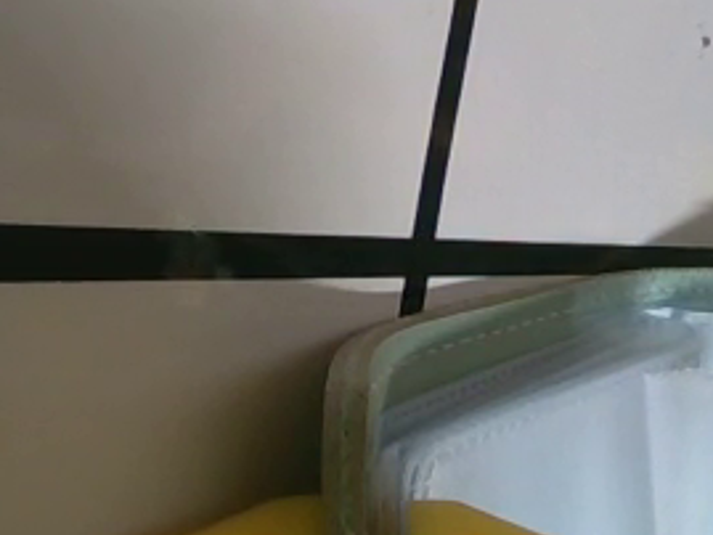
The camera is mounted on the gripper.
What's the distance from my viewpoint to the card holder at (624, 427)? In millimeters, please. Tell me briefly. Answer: Seen from the camera, the card holder at (624, 427) lies at a depth of 132 millimeters.
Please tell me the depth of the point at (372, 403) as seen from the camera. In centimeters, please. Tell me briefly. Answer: The camera is separated from the point at (372, 403) by 9.2 centimeters.
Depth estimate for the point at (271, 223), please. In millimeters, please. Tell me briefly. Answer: Measured from the camera, the point at (271, 223) is 88 millimeters away.
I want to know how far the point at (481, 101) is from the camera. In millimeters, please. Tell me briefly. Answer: The estimated depth of the point at (481, 101) from the camera is 107 millimeters.
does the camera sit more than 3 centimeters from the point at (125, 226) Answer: yes
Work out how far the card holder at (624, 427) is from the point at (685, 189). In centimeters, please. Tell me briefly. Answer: From the card holder at (624, 427) to the point at (685, 189) it is 3.9 centimeters.
